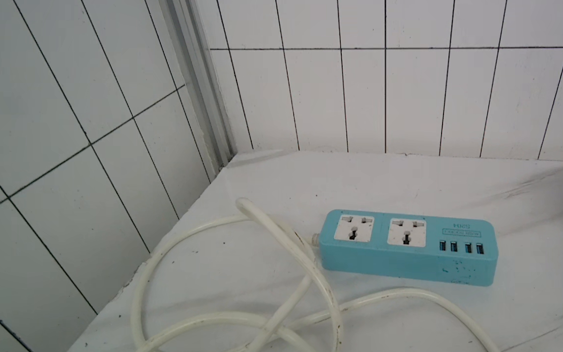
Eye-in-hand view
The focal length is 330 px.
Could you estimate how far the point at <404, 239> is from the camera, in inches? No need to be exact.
roughly 11 in
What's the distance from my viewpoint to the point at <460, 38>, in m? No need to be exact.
roughly 0.35 m
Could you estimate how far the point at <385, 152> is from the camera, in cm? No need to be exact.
roughly 45 cm
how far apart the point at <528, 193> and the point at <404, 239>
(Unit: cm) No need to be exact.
roughly 18 cm
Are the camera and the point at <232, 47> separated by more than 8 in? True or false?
true
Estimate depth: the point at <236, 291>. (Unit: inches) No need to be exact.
roughly 12 in
